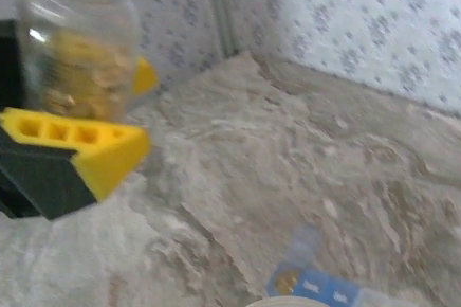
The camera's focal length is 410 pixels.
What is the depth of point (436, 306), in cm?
39.2
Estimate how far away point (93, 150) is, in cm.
18.9
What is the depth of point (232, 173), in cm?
57.8
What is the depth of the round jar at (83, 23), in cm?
17.0
